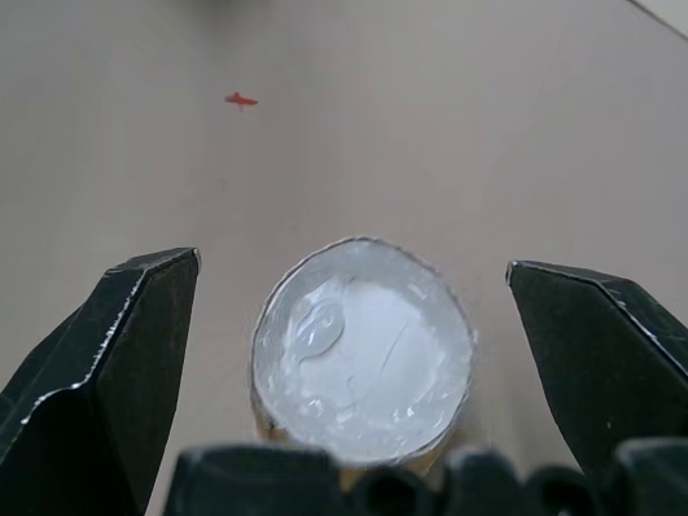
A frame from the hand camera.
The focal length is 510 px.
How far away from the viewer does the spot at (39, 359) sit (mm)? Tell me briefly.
60 millimeters or so.

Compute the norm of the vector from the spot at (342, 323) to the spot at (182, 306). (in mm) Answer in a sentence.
I'd say 60 millimeters.

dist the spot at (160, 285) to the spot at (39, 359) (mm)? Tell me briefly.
21 millimeters

